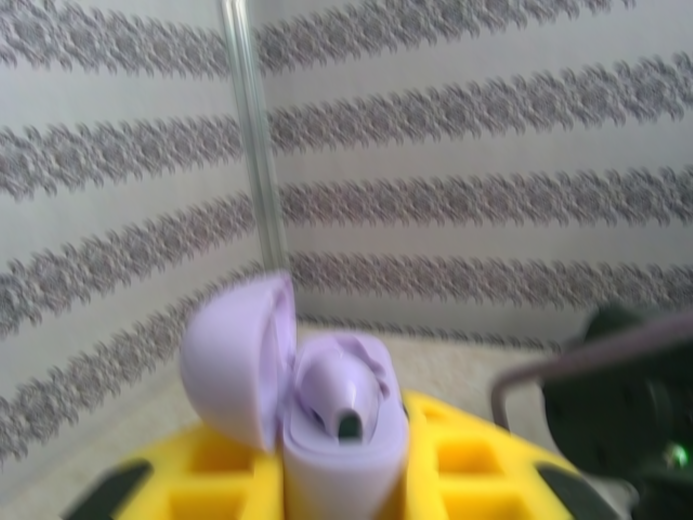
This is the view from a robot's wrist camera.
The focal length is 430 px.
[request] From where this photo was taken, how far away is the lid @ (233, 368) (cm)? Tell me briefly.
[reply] 7.2 cm, roughly.
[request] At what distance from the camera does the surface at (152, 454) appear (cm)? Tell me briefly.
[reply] The camera is 7.3 cm from the surface at (152, 454).
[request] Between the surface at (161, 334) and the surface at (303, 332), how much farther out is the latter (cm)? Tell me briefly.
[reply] Just about 11.7 cm.
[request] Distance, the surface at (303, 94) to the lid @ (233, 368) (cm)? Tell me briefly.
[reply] It comes to 71.8 cm.
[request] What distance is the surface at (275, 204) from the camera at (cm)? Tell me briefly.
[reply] The surface at (275, 204) sits about 81.3 cm away.
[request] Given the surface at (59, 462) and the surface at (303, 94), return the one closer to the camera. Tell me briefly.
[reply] It's the surface at (59, 462).
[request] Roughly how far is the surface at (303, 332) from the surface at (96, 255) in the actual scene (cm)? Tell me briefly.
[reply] approx 34.8 cm
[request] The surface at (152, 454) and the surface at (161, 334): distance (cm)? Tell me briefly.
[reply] I'd say 60.5 cm.
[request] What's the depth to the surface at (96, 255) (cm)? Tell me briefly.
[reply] It's about 53.4 cm away.
